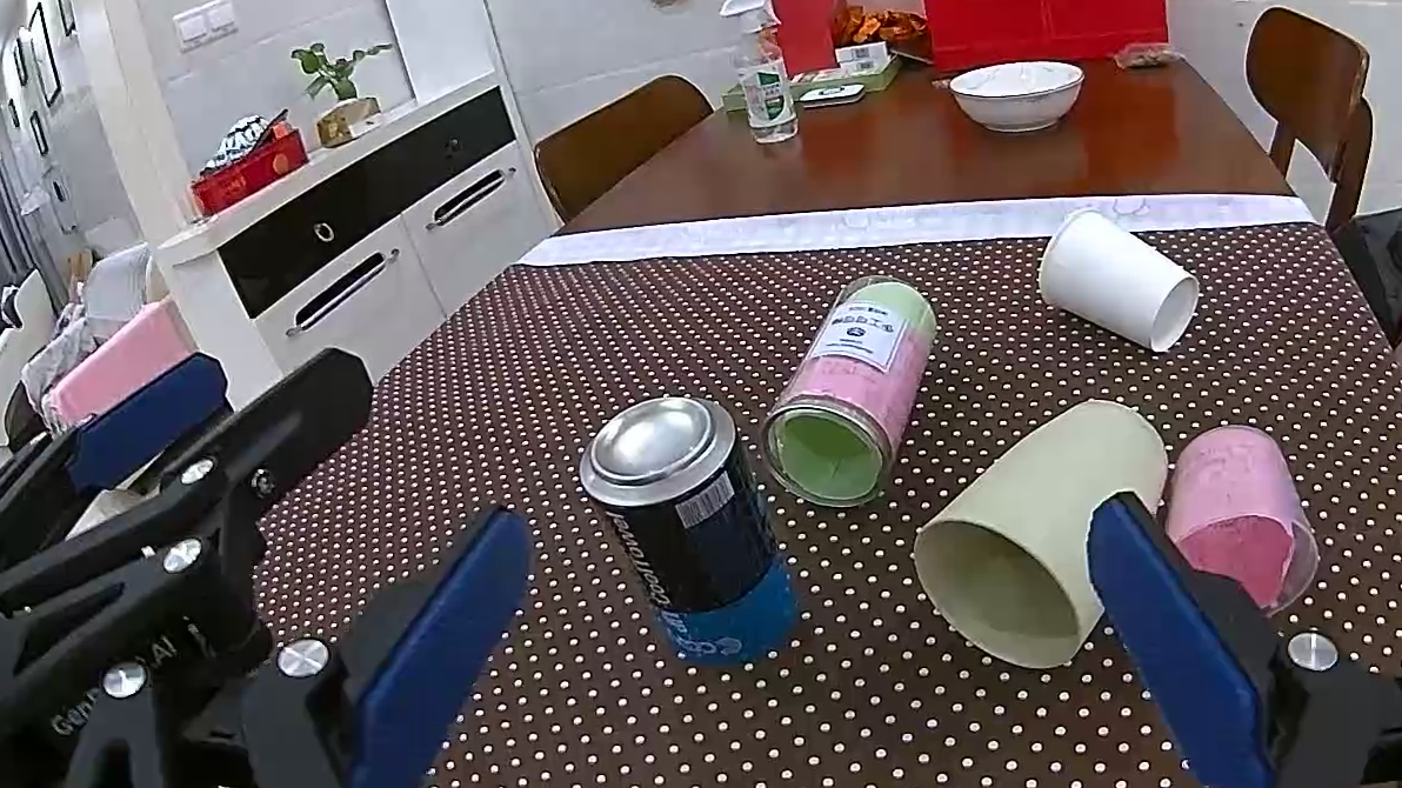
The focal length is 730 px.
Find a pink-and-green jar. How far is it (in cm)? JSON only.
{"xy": [852, 389], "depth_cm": 35.4}
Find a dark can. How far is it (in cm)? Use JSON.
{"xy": [693, 525], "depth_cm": 25.6}
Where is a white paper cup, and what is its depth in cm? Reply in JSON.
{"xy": [1119, 280], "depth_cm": 41.3}
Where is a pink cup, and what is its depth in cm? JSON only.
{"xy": [1240, 507], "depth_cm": 23.3}
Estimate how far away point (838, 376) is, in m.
0.36
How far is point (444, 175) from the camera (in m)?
1.50
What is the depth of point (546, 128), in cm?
172.9
